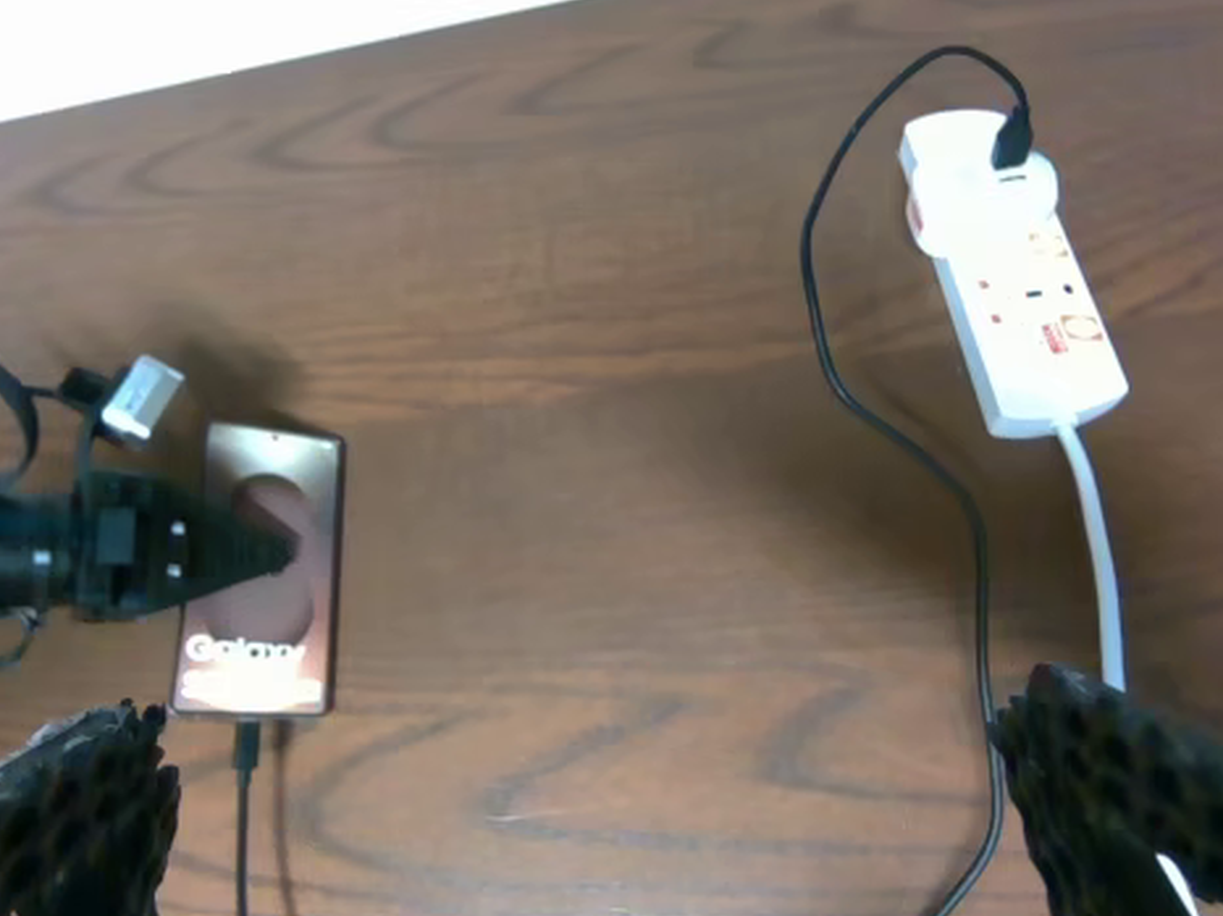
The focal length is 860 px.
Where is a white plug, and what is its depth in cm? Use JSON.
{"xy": [1048, 379], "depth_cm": 42.0}
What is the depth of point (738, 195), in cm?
54.1
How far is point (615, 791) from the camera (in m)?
0.40
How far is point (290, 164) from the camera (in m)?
0.64
